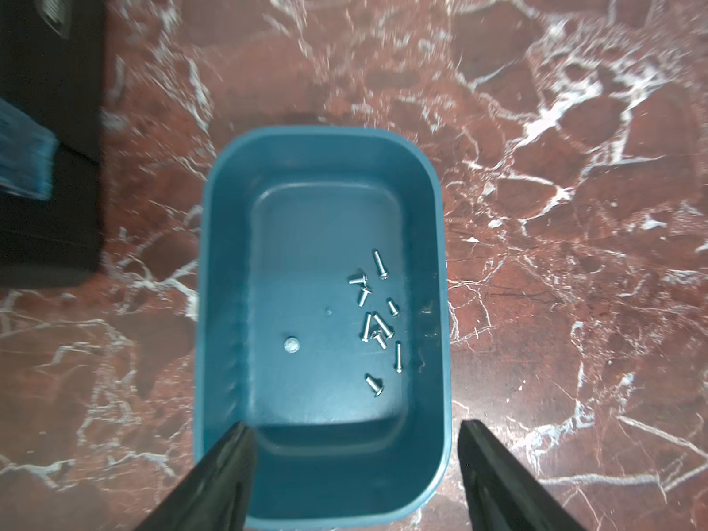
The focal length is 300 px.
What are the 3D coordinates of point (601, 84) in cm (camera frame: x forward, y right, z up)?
(29.7, 25.0, 17.1)

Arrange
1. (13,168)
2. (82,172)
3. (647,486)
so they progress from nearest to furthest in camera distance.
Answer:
1. (13,168)
2. (82,172)
3. (647,486)

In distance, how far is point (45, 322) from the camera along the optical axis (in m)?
0.249

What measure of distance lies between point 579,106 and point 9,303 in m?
0.546

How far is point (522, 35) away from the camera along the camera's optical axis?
0.978 feet

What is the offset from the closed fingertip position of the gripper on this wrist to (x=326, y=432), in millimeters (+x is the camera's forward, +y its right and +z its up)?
(154, -24, -81)

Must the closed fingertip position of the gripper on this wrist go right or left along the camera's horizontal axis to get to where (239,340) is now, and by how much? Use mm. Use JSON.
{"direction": "left", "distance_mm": 94}

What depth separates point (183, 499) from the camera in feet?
0.209

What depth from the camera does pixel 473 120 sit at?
0.941ft

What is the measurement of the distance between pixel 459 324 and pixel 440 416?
0.089m

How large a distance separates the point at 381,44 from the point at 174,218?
24.9 centimetres

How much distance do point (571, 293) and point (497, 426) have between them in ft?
0.438

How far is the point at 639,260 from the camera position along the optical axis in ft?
0.925

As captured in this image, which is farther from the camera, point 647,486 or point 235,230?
point 647,486

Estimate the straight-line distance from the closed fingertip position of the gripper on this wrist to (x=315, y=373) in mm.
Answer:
165

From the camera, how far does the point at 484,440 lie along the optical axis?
0.267 ft

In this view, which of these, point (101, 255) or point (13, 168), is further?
point (101, 255)

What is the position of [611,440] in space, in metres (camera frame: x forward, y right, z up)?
(0.264, 0.231, -0.147)

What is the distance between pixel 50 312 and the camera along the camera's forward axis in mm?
251

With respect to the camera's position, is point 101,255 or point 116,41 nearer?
point 101,255

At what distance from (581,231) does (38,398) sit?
495 mm

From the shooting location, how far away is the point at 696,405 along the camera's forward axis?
0.890 feet

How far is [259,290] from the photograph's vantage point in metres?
0.256

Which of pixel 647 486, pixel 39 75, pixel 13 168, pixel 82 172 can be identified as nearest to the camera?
pixel 13 168

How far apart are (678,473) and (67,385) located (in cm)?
53.5

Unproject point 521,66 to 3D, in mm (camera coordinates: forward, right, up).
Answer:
(295, 167, 186)

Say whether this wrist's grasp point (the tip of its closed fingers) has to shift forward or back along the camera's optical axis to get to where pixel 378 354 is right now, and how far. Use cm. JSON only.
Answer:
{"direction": "forward", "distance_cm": 16.2}
